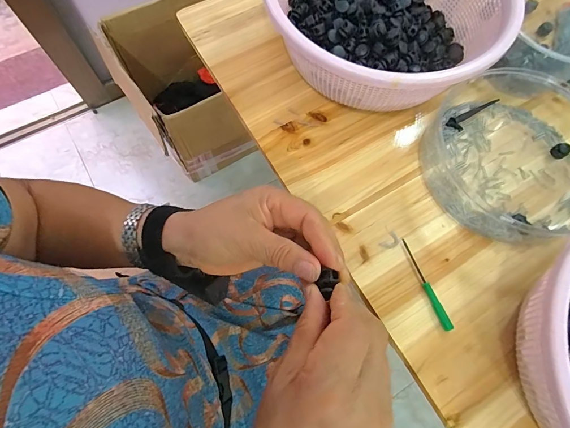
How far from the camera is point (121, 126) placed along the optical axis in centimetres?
130.7

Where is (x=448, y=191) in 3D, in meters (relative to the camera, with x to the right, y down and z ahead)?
(0.189, -0.027, 0.384)

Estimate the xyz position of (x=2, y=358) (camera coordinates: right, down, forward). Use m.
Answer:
(-0.137, 0.070, 0.161)

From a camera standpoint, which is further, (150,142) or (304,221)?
(150,142)

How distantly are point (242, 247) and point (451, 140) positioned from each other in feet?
1.02

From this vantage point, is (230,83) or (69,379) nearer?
(69,379)

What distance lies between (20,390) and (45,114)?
4.977 ft

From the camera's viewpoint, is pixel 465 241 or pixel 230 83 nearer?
pixel 465 241

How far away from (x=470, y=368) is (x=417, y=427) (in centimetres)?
86.9

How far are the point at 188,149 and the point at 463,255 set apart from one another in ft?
2.78

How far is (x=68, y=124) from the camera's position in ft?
4.28

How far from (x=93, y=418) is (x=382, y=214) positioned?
31.0cm

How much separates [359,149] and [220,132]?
0.68 metres

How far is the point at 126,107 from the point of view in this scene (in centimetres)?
132.9

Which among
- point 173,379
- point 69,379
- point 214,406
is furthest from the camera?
point 214,406

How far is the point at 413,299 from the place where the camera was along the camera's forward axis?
1.118 ft

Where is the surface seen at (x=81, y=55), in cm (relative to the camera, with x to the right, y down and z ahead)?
(-77.4, -60.2, 125.5)

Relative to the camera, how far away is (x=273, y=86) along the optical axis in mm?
435

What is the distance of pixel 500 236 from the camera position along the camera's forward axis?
356mm

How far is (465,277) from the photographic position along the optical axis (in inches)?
13.84

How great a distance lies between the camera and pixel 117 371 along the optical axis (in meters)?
0.21

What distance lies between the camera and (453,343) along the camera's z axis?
1.077 feet

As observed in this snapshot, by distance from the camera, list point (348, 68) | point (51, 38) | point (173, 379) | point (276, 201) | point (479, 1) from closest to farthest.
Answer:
point (276, 201) → point (173, 379) → point (348, 68) → point (479, 1) → point (51, 38)
